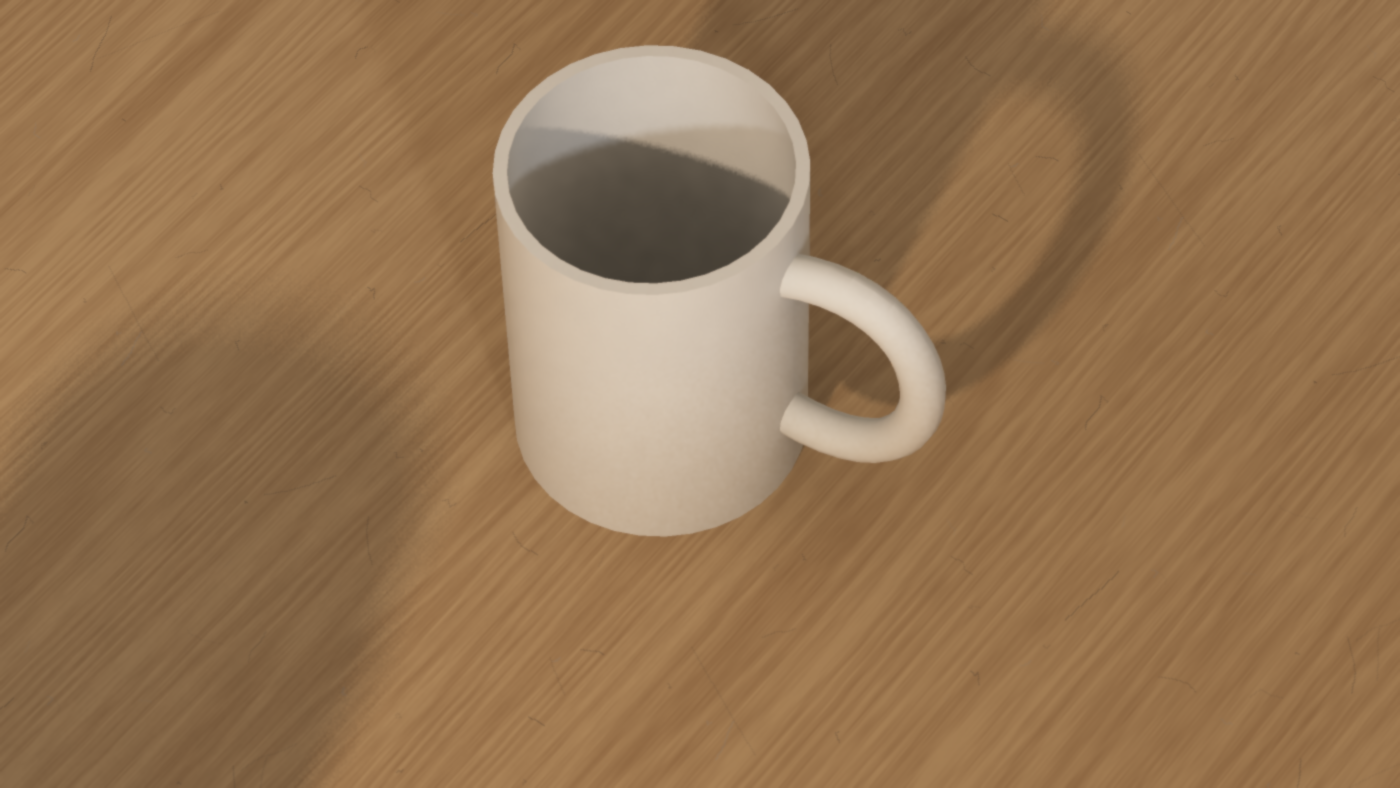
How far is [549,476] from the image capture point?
0.961 meters

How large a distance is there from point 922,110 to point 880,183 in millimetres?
25

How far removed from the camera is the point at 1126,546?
958 mm

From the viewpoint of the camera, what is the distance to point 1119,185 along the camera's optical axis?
101.7 cm

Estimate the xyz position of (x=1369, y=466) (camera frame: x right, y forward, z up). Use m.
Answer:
(0.152, 0.969, -0.016)

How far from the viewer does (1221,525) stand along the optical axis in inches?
37.81

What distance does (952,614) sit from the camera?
94.8 cm

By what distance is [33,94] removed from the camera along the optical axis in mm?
1038

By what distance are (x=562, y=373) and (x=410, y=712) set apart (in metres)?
0.083

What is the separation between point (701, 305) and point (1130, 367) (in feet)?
0.448

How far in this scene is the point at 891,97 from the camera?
103.3cm

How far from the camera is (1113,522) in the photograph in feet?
3.154

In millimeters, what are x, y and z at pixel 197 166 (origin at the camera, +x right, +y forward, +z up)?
(-120, 1024, 55)

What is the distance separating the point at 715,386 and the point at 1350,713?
15.6cm

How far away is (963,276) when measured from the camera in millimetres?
1002

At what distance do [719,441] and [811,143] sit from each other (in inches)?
4.59

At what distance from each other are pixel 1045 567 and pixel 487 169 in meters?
0.172

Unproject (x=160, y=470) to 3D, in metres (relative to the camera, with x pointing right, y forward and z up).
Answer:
(-0.123, 0.973, -0.017)
